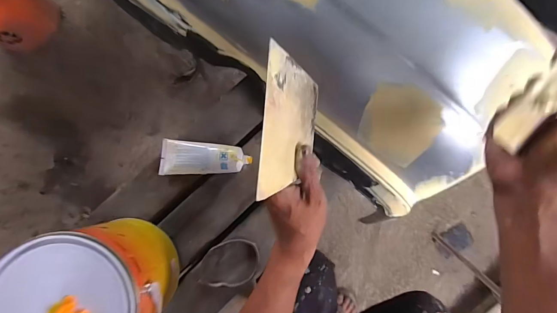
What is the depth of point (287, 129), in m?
0.314
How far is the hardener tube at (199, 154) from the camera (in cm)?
48.3
